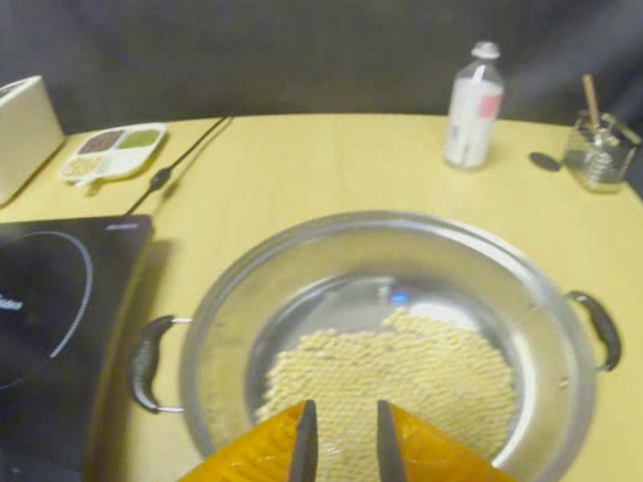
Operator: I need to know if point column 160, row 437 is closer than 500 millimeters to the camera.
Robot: Yes.
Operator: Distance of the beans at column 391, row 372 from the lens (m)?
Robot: 0.284 meters, roughly.
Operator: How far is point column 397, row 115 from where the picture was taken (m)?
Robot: It's roughly 0.619 meters from the lens.
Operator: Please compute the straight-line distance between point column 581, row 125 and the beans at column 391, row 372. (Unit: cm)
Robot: They're about 47.4 centimeters apart.
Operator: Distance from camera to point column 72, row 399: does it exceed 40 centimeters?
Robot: No.
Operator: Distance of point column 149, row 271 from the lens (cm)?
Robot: That's 37.3 centimeters.
